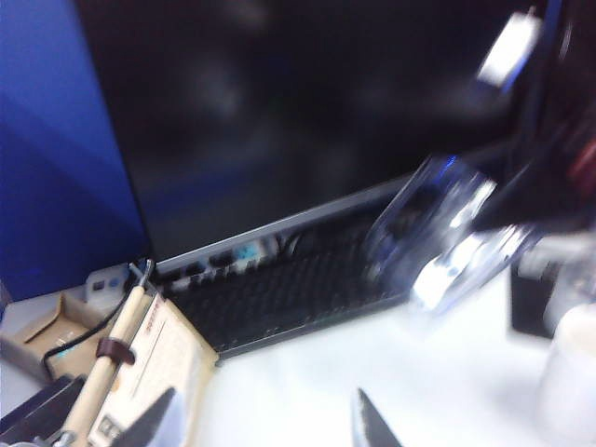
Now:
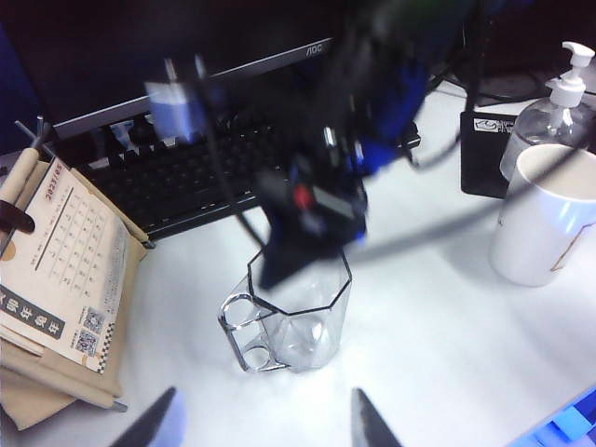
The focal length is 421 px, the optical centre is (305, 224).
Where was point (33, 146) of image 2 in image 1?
[140, 284]
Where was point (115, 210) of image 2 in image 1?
[195, 334]
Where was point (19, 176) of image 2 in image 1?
[128, 314]
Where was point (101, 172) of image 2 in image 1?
[184, 293]
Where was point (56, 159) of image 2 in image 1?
[157, 294]
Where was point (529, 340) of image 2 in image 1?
out of view
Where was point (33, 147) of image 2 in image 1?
[140, 285]
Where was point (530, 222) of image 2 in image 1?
[574, 382]
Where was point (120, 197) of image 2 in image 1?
[197, 318]
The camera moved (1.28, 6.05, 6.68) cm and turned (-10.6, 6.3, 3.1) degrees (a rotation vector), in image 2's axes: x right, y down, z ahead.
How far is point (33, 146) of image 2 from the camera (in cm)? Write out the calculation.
Match in image 1: (140, 284)
Lens distortion: small
Without the rotation = (140, 284) rotated by (10.6, -6.3, -3.1) degrees = (88, 217)
Parallax in y = 217 - 146 = 71 px
Pixels from centre = 217 - 224 = -7 px
Depth = (focal length × move down - pixels from centre × move ahead) / parallax = (421 × 6.05 - (-7) × 6.68) / 71 = (2547.05 - (-46.76)) / 71 = 2593.81 / 71 = 36.5 cm
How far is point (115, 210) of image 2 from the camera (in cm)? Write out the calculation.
Match in image 1: (195, 334)
Lens distortion: small
Without the rotation = (195, 334) rotated by (10.6, -6.3, -3.1) degrees = (152, 263)
Parallax in y = 263 - 210 = 53 px
Pixels from centre = 263 - 224 = 39 px
Depth = (focal length × move down - pixels from centre × move ahead) / parallax = (421 × 6.05 - 39 × 6.68) / 53 = (2547.05 - 260.52) / 53 = 2286.53 / 53 = 43.1 cm
